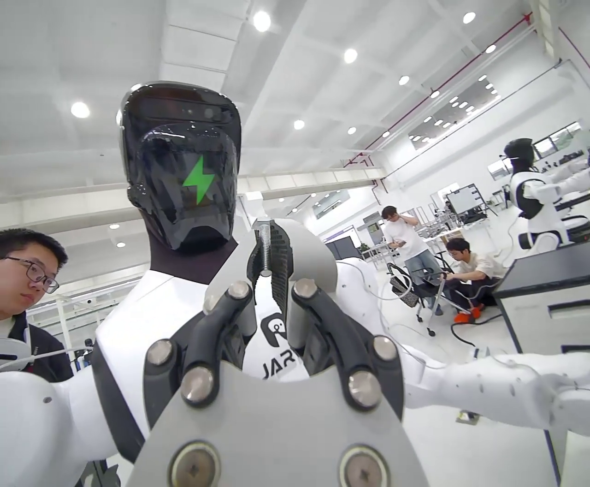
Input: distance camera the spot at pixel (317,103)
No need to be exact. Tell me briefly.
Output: Measured from the camera, the spot at pixel (317,103) is 174 in away.
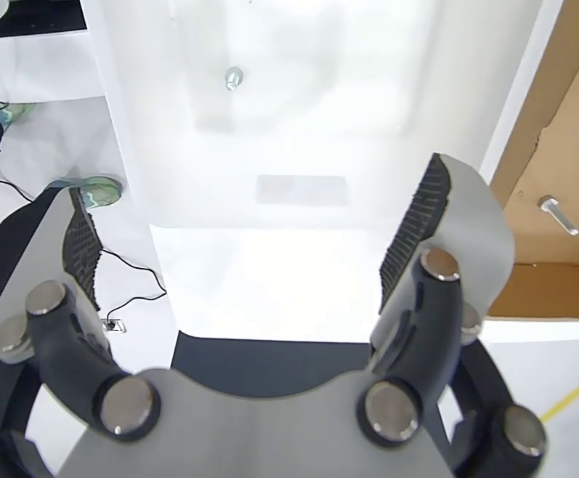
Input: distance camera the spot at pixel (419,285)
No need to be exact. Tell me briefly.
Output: Measured from the camera, the spot at pixel (419,285) is 3 in away.
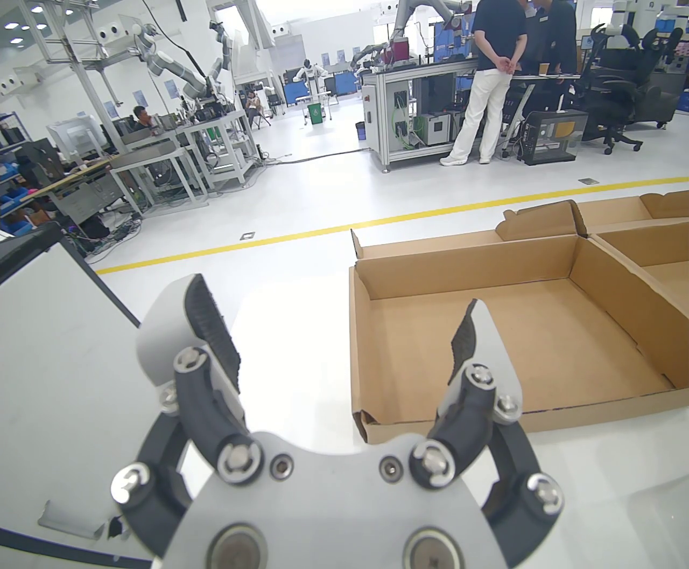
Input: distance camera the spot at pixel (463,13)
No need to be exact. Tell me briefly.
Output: Measured from the camera, the spot at pixel (463,13) is 92 in away.
